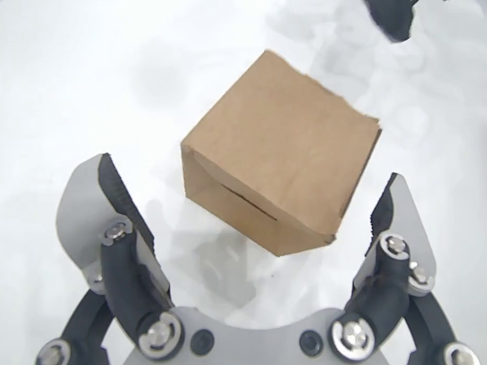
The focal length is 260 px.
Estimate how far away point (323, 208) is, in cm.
11.3
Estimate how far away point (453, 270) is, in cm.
21.1
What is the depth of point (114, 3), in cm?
23.7
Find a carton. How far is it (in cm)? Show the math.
Location: (279, 154)
Opposite edges: (208, 111), (349, 202)
Size in pixels = √((349 − 208)² + (202 − 111)²) = 168 px
Actual size ≈ 7.8 cm
Depth = focal length × actual size ÷ size in pixels = 260 × 7.8 ÷ 168 = 12.1 cm
